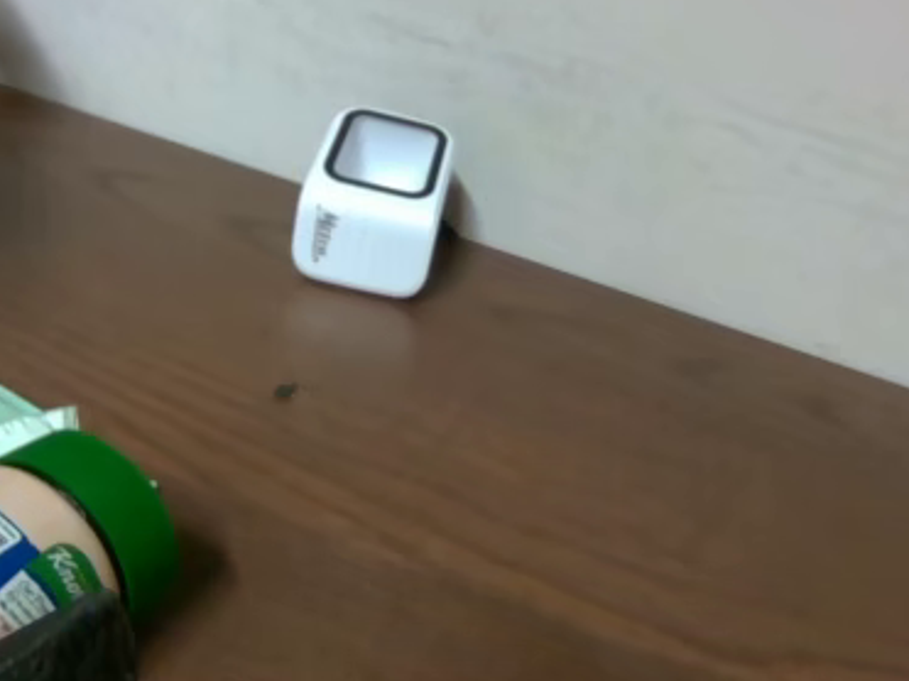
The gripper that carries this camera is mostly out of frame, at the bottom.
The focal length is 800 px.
Along the gripper's axis, how far is the jar ahead of the jaws in inches?
Answer: 4.3 inches or so.
Left/right offset of the jar with respect to the end effector in inches?
Answer: Roughly 5.3 inches left.
